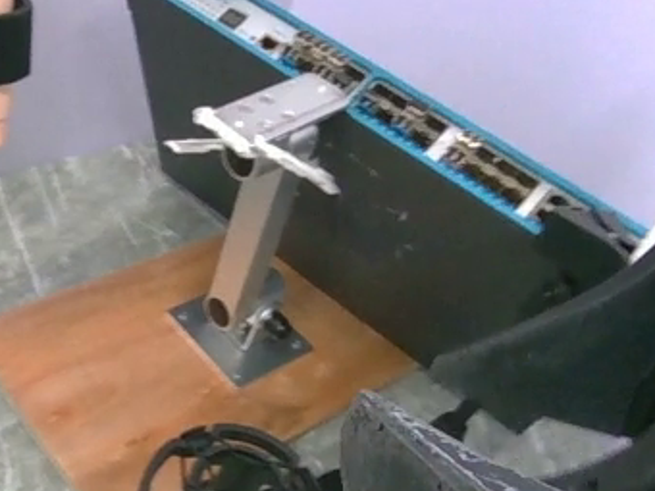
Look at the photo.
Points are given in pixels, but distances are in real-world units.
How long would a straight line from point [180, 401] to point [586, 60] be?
About 0.454 m.
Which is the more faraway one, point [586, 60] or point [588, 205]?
Point [586, 60].
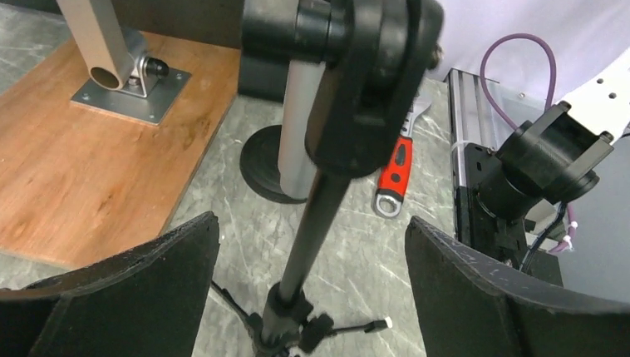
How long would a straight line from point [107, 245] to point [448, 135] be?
About 0.451 m.
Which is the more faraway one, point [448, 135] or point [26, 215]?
Point [448, 135].
